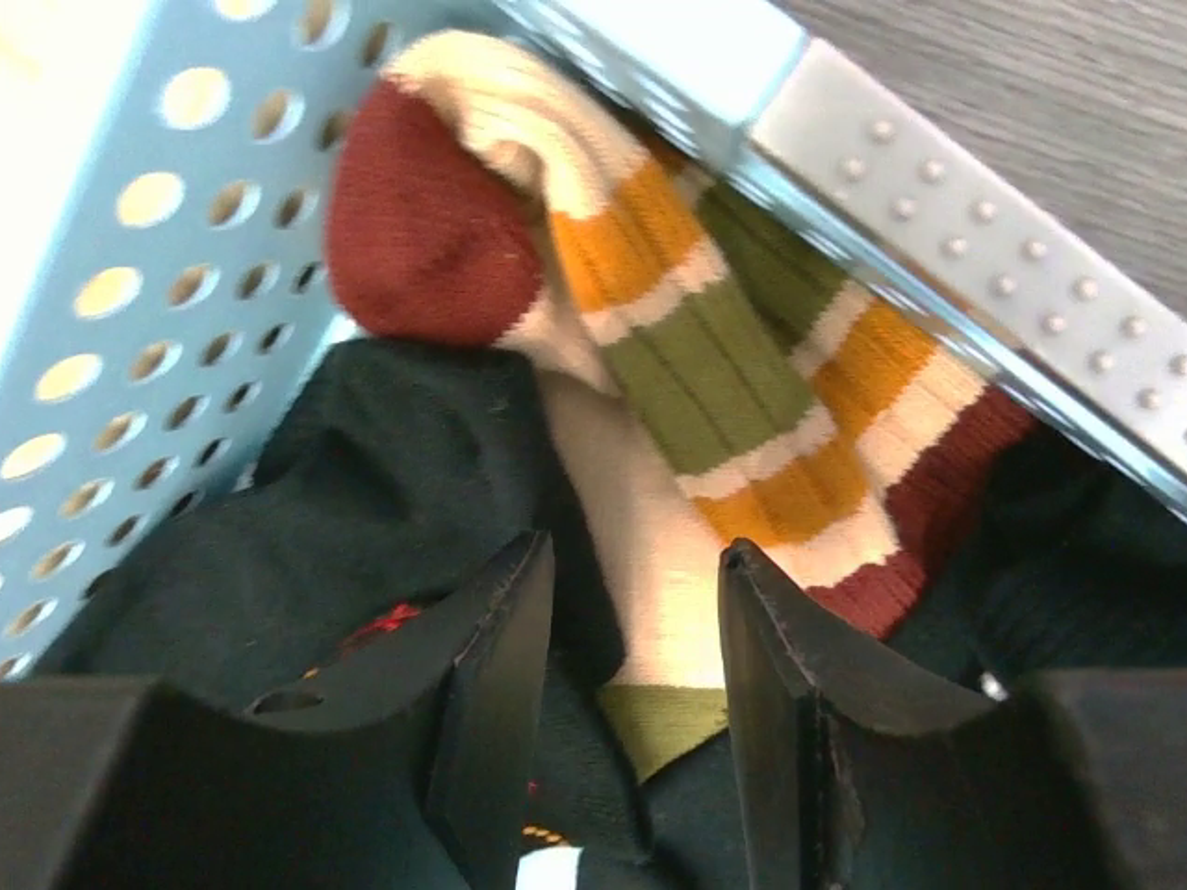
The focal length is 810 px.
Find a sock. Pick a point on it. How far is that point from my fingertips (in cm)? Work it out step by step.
Where the fingertips would meet: at (628, 552), depth: about 14.9 cm
Sock: at (815, 431), depth: about 14.4 cm
Forward = object depth - fingertip depth = 14.4 - 14.9 = -0.5 cm
Right of the fingertips: about 3.4 cm
Down from the fingertips: about -2.2 cm
Straight-line distance = sqrt(forward^2 + right^2 + down^2) = sqrt((-0.5)^2 + 3.4^2 + (-2.2)^2) = 4.1 cm
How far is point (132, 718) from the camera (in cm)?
3.3
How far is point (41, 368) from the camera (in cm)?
10.7
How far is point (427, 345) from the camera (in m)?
0.135
